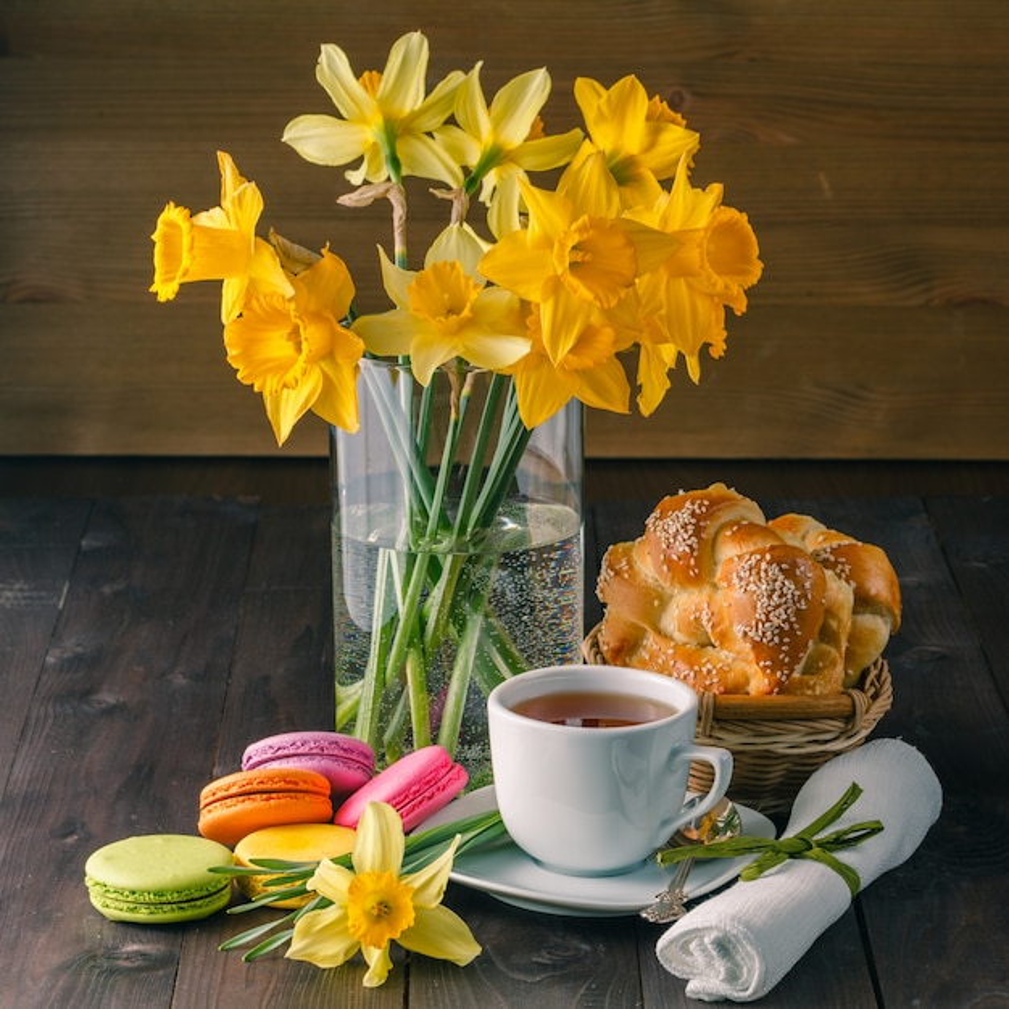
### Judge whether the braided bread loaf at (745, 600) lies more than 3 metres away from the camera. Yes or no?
No.

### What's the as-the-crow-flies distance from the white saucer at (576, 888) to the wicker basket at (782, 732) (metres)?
That's roughly 0.14 metres.

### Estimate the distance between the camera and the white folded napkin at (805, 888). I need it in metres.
The white folded napkin at (805, 888) sits about 1.17 metres away.

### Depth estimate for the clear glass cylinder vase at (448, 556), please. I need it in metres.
Its depth is about 1.27 metres.

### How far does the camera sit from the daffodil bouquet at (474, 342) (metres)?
Somewhere near 1.18 metres.

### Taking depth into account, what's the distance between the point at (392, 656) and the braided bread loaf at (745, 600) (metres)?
Close to 0.17 metres.

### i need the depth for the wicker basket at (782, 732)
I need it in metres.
1.27 metres, roughly.

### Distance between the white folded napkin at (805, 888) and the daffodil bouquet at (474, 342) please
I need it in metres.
Just about 0.28 metres.

